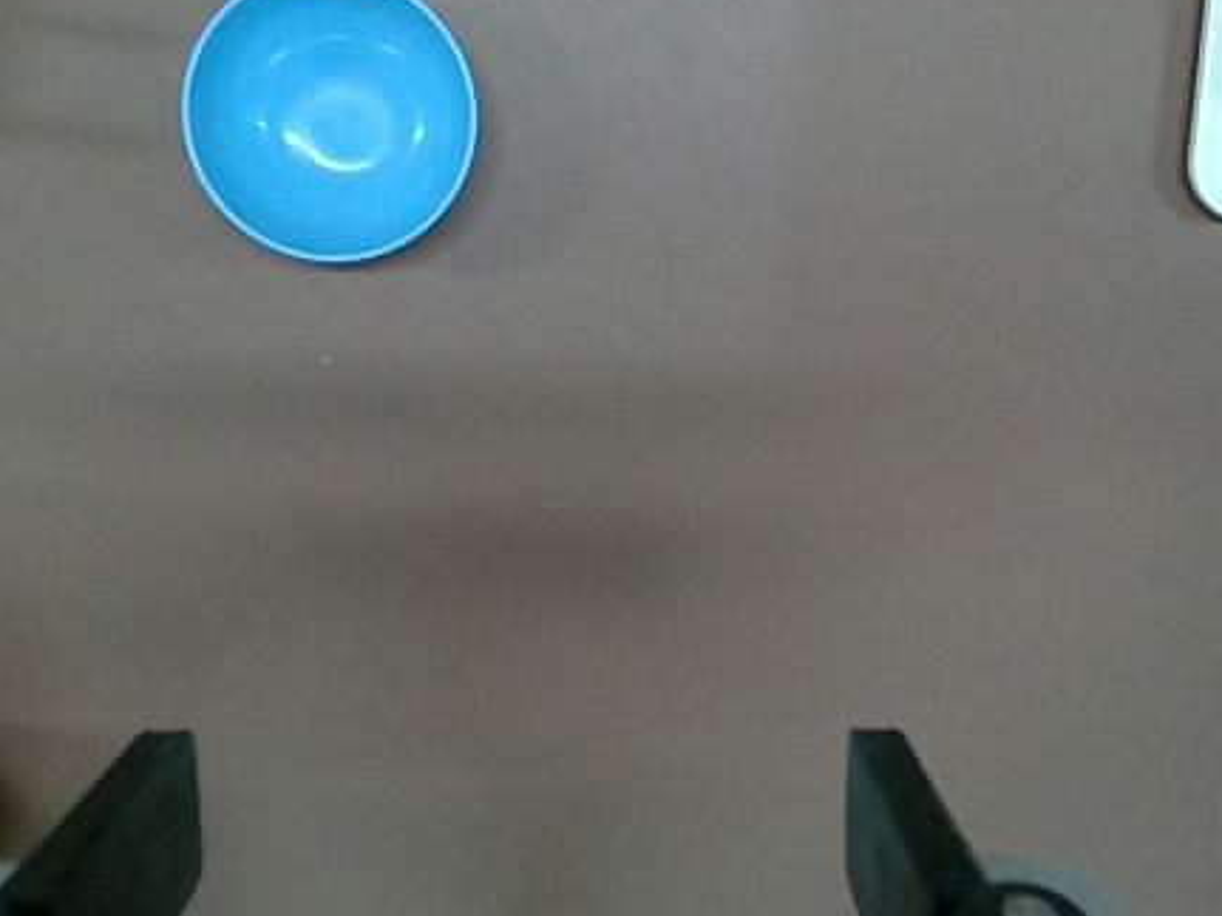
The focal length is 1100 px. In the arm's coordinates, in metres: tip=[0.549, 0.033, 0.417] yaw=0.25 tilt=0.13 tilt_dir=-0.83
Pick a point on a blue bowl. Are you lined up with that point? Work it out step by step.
Blue bowl: at (333, 114)
Spot straight below the gripper: (527, 297)
Offset right in the picture: about -0.094 m
Offset up in the picture: about 0.097 m
Picture right, in the arm's axes = (cos(yaw), sin(yaw)) = (cos(0.25), sin(0.25)) = (0.969, 0.247)
Picture up, in the arm's axes = (-sin(yaw), cos(yaw)) = (-0.247, 0.969)
Move = offset right * picture right + offset up * picture up = -0.094 * (0.969, 0.247) + 0.097 * (-0.247, 0.969) = (-0.115, 0.071) m
Target = tip + move = (0.549, 0.033) + (-0.115, 0.071) = (0.434, 0.104) m
Length of the move = sqrt((-0.115)^2 + 0.071^2) = 0.135 m
Lined up (within 0.02 m)? 0.135 >= 0.02, so no
